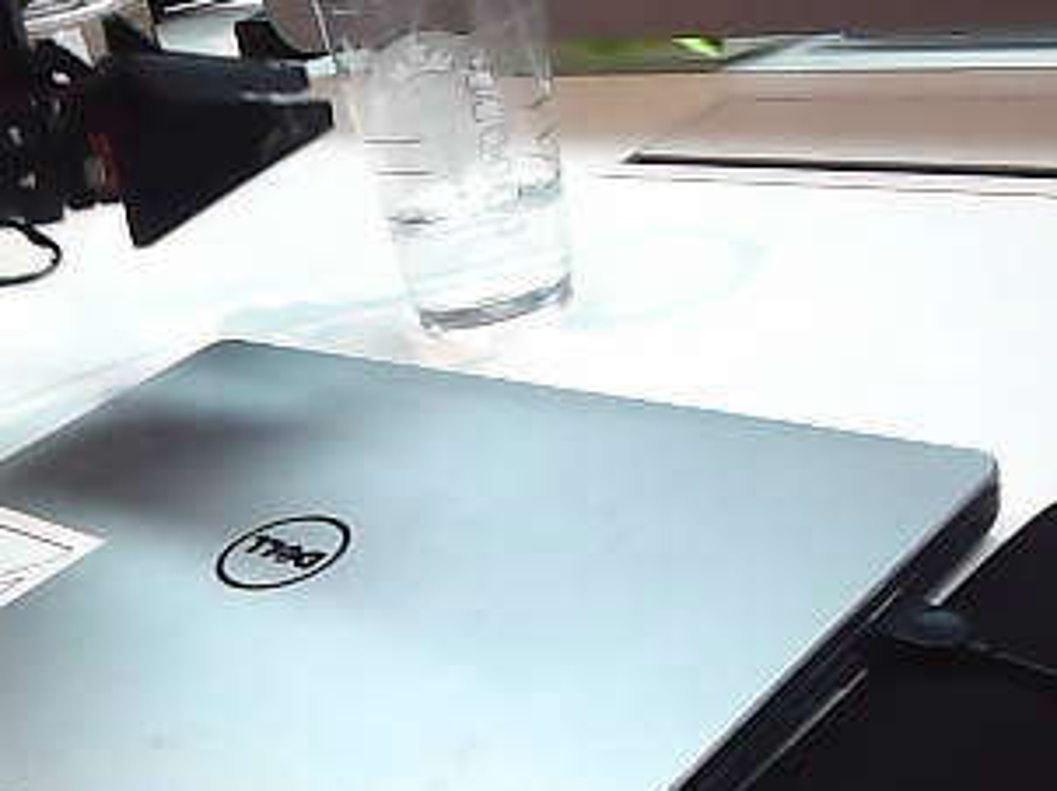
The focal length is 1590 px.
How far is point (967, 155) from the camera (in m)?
0.661
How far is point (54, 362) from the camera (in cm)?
70.8
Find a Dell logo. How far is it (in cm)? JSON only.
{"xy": [281, 551], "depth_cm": 45.5}
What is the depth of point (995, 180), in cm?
63.0
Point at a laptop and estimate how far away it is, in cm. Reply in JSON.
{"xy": [351, 666], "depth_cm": 39.3}
